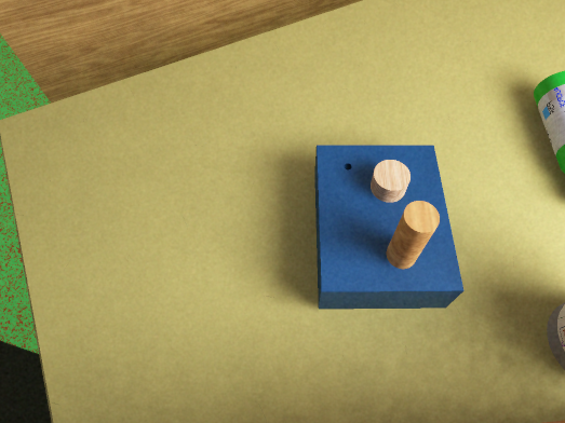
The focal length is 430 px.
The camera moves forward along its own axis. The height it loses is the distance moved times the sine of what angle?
Around 63°

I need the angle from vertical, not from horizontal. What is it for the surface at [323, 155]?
Around 90°

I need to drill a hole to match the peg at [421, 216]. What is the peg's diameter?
Around 2.0 cm

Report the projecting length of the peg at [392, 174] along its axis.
Around 1.7 cm

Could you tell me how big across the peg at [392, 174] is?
Around 2.6 cm

